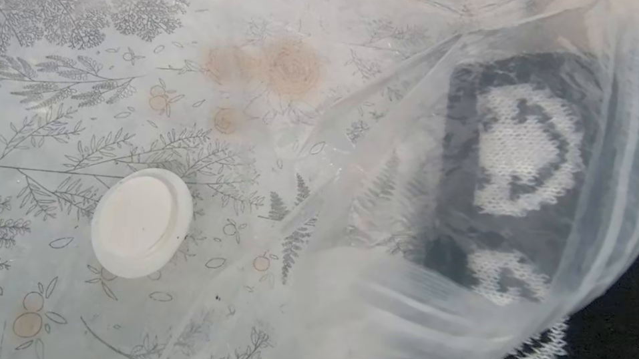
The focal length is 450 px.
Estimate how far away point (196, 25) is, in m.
0.302
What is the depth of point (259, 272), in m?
0.243
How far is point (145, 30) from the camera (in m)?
0.295
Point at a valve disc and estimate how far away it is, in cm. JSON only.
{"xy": [141, 221], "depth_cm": 23.8}
